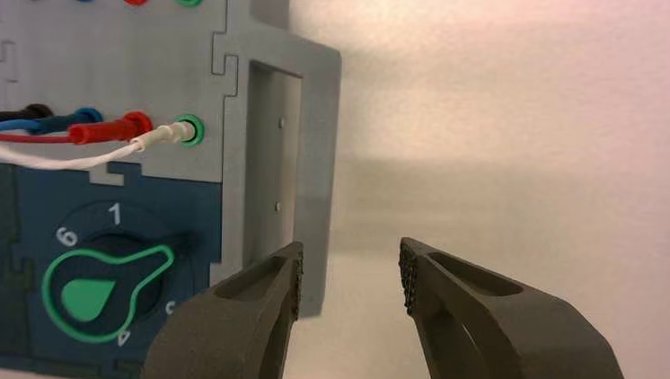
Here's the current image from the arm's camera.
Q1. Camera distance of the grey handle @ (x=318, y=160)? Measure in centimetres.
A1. 16.4 centimetres

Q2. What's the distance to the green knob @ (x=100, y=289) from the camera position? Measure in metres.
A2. 0.161 metres

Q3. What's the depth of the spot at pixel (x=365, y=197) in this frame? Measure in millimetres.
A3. 253 millimetres

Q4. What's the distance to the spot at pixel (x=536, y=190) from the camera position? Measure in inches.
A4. 9.6 inches

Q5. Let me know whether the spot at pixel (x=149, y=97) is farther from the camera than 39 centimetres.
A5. no

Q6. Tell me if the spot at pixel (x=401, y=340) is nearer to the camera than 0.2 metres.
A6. no

